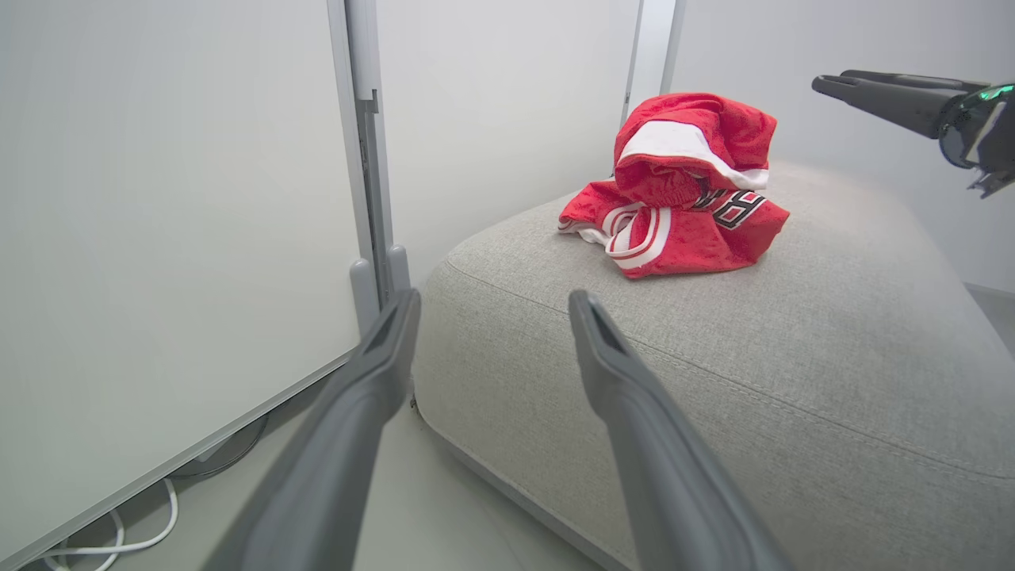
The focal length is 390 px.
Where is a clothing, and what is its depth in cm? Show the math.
Location: (678, 216)
Edges: (633, 278), (747, 106)
Span in the image = sqrt((747 - 633)**2 + (278 - 106)**2) = 206 px
Real span ~ 19.1 cm
Distance = focal length * real span / span in the image = 390 * 19.1 / 206 = 36.2 cm
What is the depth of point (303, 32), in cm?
48.1
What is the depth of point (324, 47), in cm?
51.0
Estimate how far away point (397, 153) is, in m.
0.66
